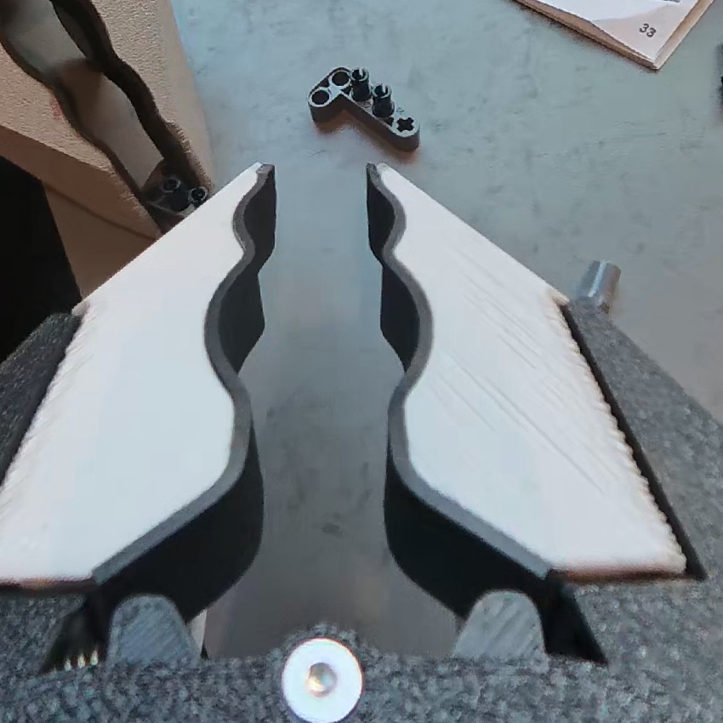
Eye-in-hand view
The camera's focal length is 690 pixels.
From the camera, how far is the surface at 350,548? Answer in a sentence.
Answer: The distance from the camera to the surface at 350,548 is 15.9 cm.
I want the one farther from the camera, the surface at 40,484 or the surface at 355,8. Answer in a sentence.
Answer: Of the surface at 40,484 and the surface at 355,8, the one sitting further away is the surface at 355,8.
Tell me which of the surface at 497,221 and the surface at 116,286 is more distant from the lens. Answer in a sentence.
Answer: Out of the surface at 497,221 and the surface at 116,286, the one further from the camera is the surface at 497,221.
